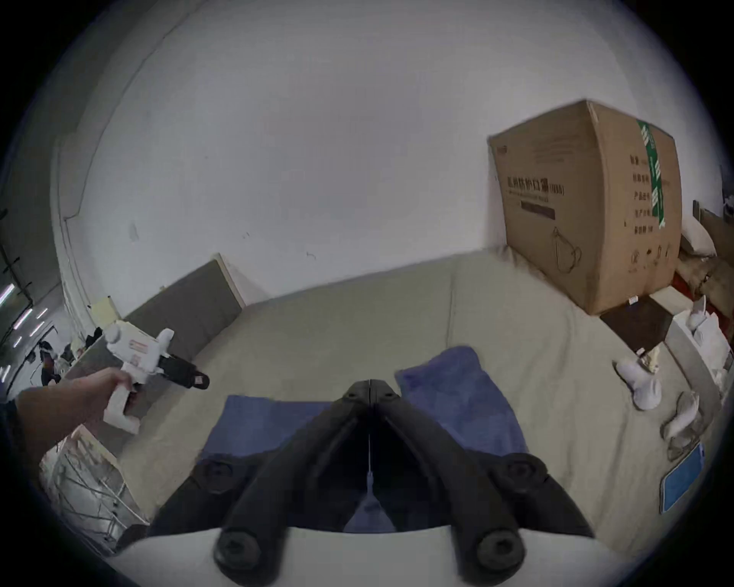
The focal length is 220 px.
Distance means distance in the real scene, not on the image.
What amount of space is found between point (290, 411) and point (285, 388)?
3.36 inches

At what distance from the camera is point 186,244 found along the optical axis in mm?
1109

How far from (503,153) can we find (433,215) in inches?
15.81

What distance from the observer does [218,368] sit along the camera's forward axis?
64.4 centimetres

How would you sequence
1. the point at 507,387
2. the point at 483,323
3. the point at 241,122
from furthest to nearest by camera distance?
the point at 241,122
the point at 483,323
the point at 507,387

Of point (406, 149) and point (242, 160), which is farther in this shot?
point (242, 160)

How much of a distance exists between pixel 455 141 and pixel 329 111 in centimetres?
54.5

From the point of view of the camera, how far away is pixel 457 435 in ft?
0.88

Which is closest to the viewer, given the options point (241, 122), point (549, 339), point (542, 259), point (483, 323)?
point (549, 339)

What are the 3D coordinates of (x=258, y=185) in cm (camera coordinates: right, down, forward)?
(-53.1, -53.4, 89.4)

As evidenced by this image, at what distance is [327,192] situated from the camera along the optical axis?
88.4 cm

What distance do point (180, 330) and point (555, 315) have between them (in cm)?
138.8

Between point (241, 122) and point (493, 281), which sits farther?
point (241, 122)

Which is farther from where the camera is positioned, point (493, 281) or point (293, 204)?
point (293, 204)

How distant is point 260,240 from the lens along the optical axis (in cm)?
103.7

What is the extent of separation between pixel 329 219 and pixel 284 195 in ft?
0.82

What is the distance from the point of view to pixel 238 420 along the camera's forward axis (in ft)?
1.34

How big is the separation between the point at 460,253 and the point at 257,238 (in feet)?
3.34

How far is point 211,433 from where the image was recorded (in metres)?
0.38

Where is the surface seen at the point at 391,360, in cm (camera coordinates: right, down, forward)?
(5.5, 14.9, 47.0)

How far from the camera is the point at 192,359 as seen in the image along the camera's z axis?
782mm

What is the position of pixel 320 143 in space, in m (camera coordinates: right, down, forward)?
(-0.202, -0.651, 0.778)

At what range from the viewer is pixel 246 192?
91.7cm
